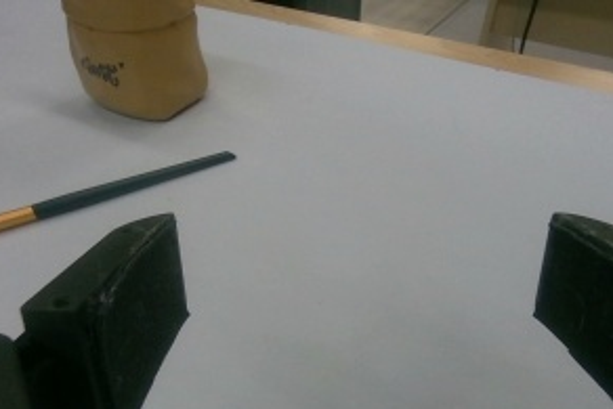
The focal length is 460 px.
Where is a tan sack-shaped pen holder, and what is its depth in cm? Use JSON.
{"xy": [135, 55], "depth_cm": 27.0}
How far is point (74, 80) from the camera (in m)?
0.345
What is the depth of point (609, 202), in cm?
24.6
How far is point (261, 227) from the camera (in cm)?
22.9
